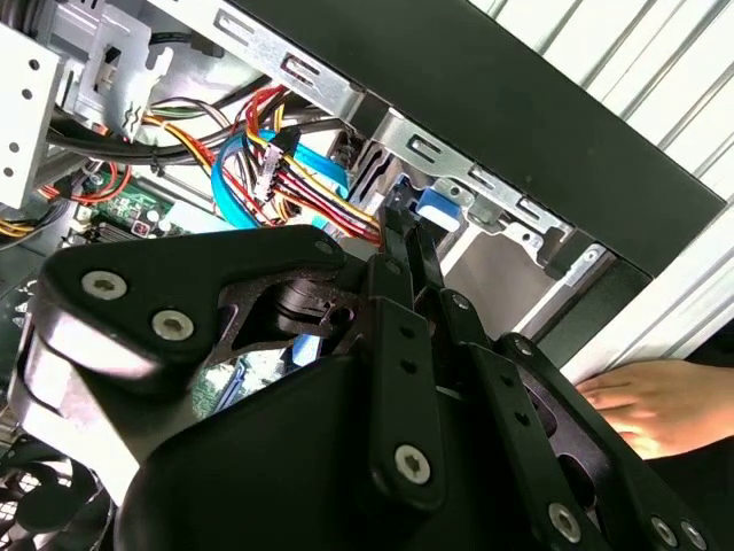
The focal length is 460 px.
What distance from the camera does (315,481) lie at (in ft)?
0.212

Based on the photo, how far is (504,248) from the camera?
0.894 feet

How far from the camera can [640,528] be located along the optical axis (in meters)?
0.079

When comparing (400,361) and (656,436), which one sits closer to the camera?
(400,361)

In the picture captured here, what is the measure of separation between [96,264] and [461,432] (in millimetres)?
71

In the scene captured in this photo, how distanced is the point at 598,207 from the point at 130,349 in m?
0.155

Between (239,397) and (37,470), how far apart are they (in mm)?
160

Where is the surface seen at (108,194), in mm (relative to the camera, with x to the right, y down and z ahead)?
(-170, -52, 297)

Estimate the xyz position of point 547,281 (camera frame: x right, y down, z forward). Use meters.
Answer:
(0.076, 0.004, 0.189)

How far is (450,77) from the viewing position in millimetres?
139

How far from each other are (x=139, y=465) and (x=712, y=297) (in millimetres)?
470

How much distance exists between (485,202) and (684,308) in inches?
12.82

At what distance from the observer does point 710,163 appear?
335mm

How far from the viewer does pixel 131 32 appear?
0.229 meters

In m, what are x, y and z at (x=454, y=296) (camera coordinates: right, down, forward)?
(0.027, 0.007, 0.136)

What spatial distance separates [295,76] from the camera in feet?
0.464

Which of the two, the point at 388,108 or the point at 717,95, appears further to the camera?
the point at 717,95

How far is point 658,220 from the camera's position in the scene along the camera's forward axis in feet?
0.536

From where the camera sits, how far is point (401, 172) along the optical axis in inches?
7.17

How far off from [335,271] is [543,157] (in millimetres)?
86

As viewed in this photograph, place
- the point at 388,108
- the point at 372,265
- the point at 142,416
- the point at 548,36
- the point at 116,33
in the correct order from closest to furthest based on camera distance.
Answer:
the point at 142,416
the point at 372,265
the point at 388,108
the point at 116,33
the point at 548,36

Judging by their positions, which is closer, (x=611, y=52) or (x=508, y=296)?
(x=508, y=296)

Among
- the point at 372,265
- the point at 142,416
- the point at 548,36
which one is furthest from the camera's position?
the point at 548,36
